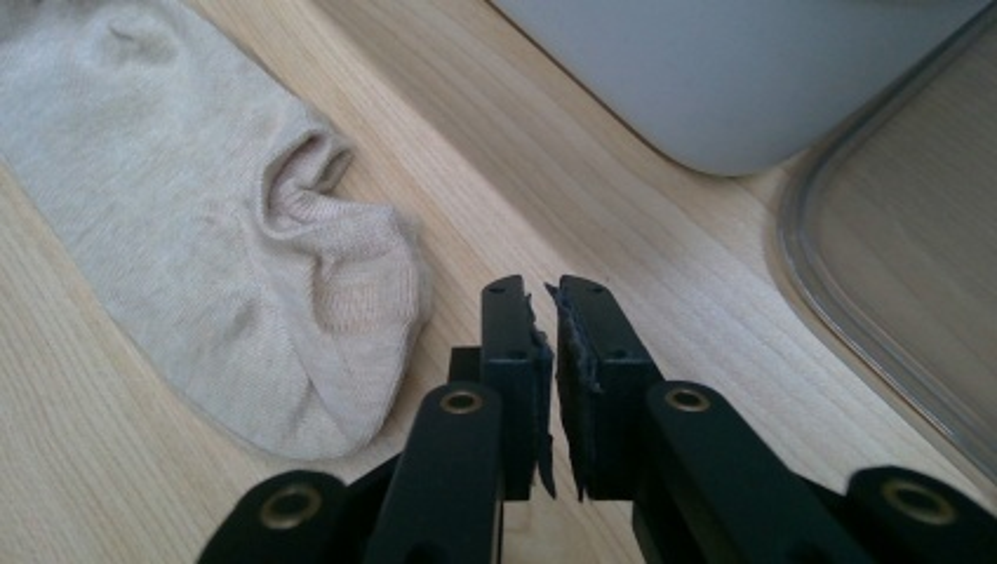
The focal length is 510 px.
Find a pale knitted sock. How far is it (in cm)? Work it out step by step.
Location: (255, 276)
Edge pixels: (93, 285), (325, 121)
Span in pixels = √((325 - 93)² + (285 - 121)²) = 284 px
Actual span ≈ 8.8 cm
Distance from the camera = focal length × actual span / span in pixels = 510 × 8.8 / 284 = 15.8 cm
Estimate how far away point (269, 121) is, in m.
0.169
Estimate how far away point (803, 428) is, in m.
0.140
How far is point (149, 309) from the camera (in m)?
0.154
